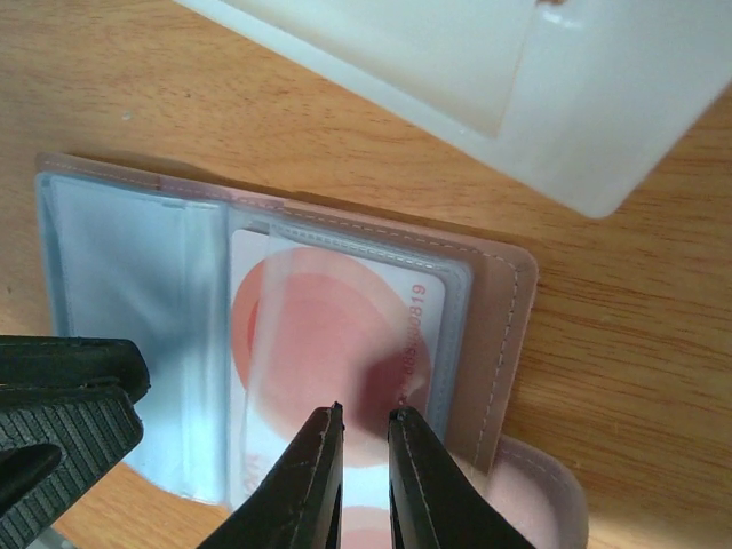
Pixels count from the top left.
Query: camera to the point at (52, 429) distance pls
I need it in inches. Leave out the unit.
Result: 3.6
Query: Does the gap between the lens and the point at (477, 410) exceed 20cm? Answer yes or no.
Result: no
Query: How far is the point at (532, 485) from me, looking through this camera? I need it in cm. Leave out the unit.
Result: 9.2
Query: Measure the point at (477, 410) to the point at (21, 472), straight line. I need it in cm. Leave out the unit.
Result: 9.9
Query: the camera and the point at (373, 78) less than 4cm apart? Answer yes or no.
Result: no
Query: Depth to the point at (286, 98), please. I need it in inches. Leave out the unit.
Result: 4.0
